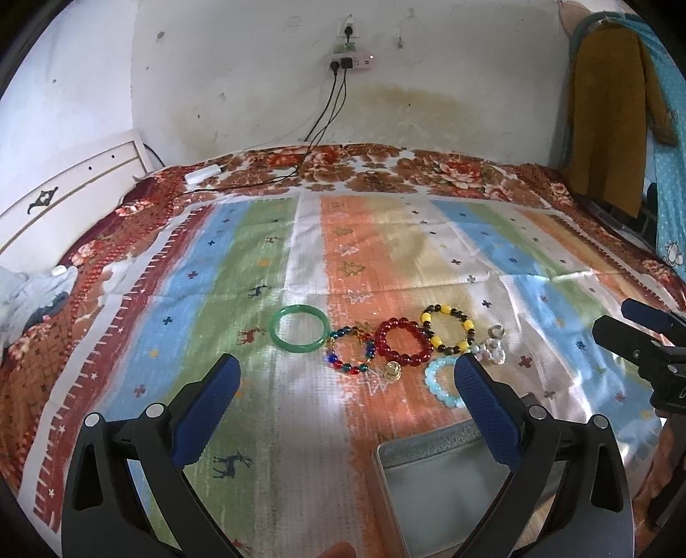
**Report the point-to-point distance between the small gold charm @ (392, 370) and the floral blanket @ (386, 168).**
Approximately 831 millimeters

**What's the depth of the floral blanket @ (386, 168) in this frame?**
Approximately 912 millimeters

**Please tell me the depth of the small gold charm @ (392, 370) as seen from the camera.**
Approximately 276 millimeters

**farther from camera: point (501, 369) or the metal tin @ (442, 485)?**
Point (501, 369)

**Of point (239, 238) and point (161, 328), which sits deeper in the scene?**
Point (239, 238)

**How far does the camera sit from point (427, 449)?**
Approximately 176 millimeters

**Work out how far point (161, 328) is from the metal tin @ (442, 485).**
Approximately 386 millimeters

